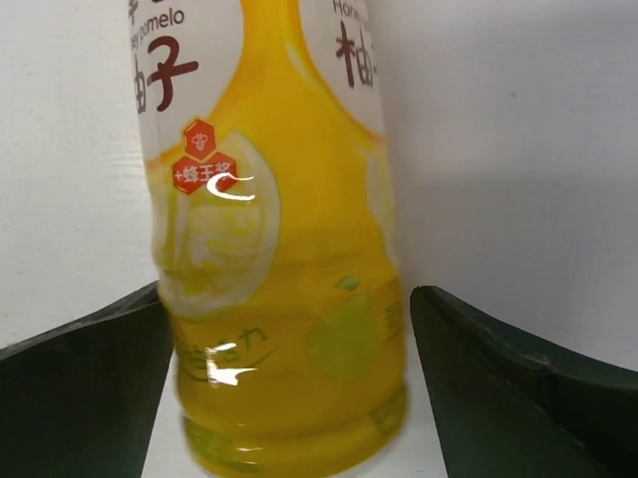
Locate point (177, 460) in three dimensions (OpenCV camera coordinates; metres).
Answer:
(-0.063, 0.099, 0.189)

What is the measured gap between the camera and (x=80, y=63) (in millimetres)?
151

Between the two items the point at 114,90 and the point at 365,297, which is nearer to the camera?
the point at 365,297

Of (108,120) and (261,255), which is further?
(108,120)

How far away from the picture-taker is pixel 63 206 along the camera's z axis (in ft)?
0.543

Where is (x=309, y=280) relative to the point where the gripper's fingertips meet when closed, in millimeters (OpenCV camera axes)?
(6, -8, -47)

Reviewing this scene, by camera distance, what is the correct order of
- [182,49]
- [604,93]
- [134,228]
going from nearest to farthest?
[182,49]
[604,93]
[134,228]

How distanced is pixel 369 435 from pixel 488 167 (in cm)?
9.2

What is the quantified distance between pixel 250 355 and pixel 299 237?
0.031m

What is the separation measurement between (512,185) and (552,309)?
0.154 ft

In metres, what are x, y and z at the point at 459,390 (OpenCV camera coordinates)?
(0.035, 0.038, 0.109)

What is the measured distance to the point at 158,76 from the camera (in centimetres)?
10.0

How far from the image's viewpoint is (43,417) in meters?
0.068

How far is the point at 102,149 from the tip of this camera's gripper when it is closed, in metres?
0.090

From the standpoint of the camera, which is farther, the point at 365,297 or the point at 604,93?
the point at 604,93

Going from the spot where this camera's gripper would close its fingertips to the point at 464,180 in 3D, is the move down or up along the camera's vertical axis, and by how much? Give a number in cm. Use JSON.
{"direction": "up", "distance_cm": 3.7}

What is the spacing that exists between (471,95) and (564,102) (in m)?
0.029

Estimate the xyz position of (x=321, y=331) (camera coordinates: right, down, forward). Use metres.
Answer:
(0.001, 0.022, 0.104)

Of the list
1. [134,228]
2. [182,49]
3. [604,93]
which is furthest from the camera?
[134,228]

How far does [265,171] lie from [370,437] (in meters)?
0.073

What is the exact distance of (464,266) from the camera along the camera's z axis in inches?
6.05

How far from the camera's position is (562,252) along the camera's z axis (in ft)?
0.488

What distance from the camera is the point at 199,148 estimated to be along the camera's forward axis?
9.8cm

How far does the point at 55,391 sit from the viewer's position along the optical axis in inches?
2.81

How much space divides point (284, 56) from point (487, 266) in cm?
10.1

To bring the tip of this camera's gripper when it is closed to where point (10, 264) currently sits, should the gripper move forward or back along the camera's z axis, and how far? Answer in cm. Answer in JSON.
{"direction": "forward", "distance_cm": 2.5}

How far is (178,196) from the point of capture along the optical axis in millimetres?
100
